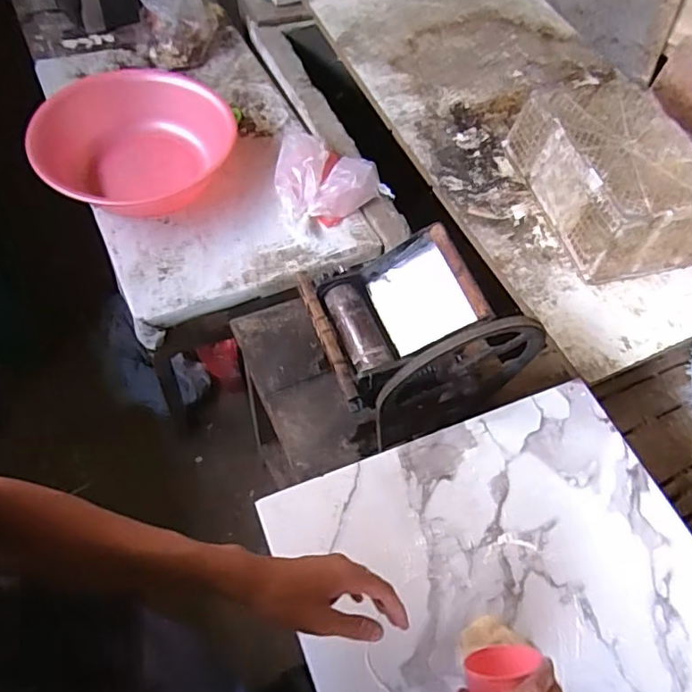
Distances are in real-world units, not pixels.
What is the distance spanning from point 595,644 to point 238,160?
116.4 cm

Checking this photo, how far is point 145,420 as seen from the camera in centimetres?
157.0

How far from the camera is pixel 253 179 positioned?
1.266 metres

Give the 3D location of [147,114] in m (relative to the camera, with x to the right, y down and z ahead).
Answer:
(-0.466, -0.545, 1.315)

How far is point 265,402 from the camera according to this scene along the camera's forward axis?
3.319 feet

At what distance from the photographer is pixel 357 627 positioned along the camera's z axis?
485 mm

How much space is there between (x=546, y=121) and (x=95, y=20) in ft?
4.105

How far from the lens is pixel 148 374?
1.547 m

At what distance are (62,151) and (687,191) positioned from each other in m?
1.453

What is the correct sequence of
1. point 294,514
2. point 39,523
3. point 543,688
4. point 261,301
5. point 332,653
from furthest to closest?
point 261,301
point 294,514
point 332,653
point 543,688
point 39,523

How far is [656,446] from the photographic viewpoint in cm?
119.6

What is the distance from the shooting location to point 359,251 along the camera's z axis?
1.233 metres

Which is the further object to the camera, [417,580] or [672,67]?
[672,67]

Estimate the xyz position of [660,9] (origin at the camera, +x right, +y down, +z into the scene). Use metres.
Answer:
(0.866, -0.927, 1.491)

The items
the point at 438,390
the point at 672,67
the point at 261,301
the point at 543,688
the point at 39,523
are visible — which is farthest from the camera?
the point at 672,67

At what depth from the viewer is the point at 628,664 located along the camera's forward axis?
0.611 metres

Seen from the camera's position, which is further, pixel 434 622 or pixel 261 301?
pixel 261 301

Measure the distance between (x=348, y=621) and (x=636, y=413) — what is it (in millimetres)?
996

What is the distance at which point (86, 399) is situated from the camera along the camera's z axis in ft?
5.252

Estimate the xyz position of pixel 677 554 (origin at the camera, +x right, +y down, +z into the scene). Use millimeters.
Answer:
(416, 261, 684)

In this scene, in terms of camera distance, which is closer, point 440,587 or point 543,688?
point 543,688

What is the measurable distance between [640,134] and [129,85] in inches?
46.44

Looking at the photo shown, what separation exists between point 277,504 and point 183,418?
95.2 centimetres
